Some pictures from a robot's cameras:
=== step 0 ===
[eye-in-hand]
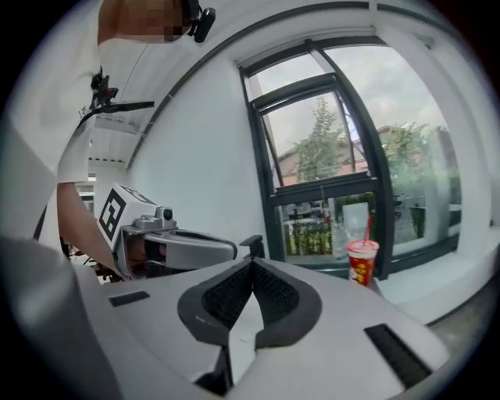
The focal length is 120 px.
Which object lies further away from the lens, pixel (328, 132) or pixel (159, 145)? Pixel (159, 145)
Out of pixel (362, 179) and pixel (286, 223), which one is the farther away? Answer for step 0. Pixel (286, 223)
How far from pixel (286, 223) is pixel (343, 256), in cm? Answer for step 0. About 53.2 cm
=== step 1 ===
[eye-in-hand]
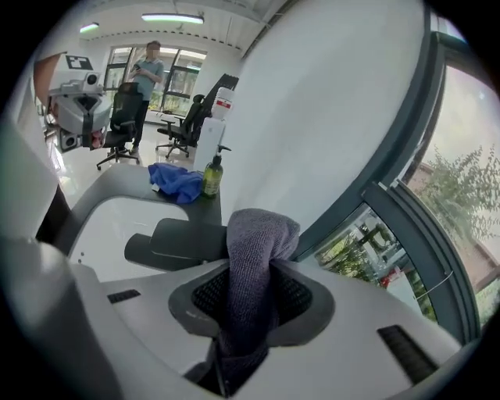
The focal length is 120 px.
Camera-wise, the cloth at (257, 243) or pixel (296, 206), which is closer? The cloth at (257, 243)
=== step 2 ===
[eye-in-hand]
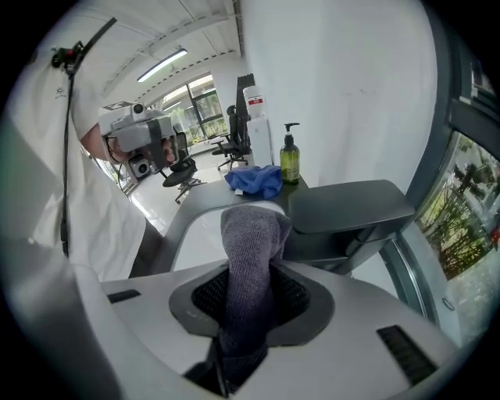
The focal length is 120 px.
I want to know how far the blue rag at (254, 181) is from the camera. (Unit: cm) About 37.1 cm
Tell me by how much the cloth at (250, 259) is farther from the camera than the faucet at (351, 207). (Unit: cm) About 2.1 cm
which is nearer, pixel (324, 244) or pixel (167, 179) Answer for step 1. Pixel (167, 179)
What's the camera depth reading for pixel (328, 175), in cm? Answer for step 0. About 71.0 cm
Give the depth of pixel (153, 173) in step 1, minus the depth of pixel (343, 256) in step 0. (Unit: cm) -40.5 cm
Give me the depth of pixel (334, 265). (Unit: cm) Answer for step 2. About 10.2 cm
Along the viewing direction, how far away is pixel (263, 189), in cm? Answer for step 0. About 80.6 cm
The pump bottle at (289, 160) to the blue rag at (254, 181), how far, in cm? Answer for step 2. About 12.4 cm
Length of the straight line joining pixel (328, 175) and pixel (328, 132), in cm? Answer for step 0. About 31.6 cm
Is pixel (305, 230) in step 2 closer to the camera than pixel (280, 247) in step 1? Yes
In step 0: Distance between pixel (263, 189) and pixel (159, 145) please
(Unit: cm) About 148.7 cm
